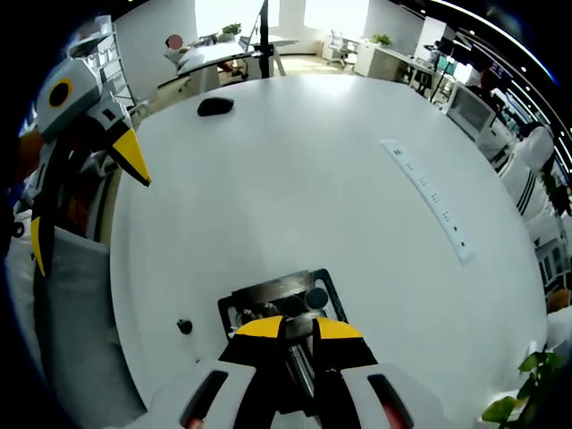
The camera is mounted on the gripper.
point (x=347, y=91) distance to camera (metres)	0.48
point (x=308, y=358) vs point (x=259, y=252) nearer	point (x=308, y=358)
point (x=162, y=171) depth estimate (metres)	0.29
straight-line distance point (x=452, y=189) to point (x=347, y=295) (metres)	0.36
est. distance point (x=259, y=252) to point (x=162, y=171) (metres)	0.26
